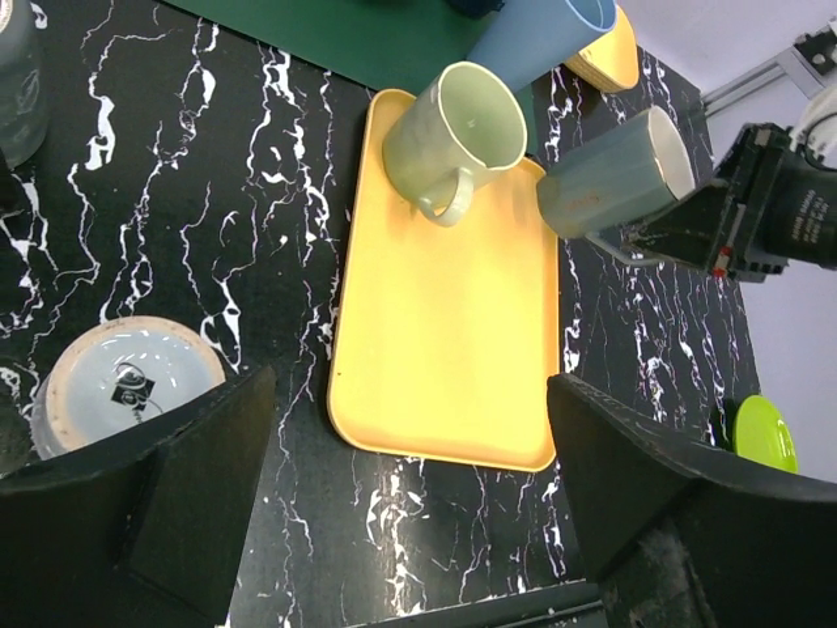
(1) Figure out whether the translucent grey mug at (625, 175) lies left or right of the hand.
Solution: In the photo, the translucent grey mug at (625, 175) is found to the right of the gripper.
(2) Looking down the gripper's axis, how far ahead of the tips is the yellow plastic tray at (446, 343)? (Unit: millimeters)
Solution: The yellow plastic tray at (446, 343) lies ahead of the gripper tips, along the gripper axis, by 174 millimeters.
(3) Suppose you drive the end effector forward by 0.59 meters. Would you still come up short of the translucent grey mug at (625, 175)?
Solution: no
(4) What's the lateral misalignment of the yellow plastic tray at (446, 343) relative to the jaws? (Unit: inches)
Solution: I need to move sideways to line up with the yellow plastic tray at (446, 343), and the move is 0.9 inches right.
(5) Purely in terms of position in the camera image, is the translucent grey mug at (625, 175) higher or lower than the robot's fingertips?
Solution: In the camera image, the translucent grey mug at (625, 175) appears higher than the robot's fingertips.
